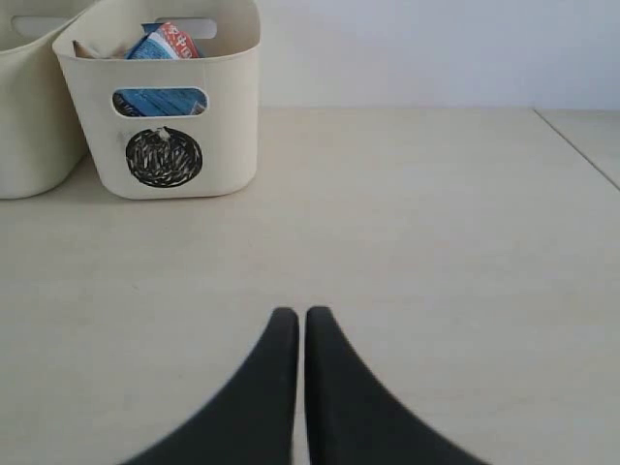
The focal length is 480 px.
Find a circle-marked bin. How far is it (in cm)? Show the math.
Pixel: (201, 155)
Edges: (74, 99), (258, 99)
Apparent span = 258 - 74 = 184 px
Actual span ≈ 15.8 cm
Depth = focal length × actual span / apparent span = 480 × 15.8 / 184 = 41.2 cm
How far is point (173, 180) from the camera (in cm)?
45.5
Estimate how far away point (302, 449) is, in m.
0.267
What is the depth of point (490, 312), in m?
0.359
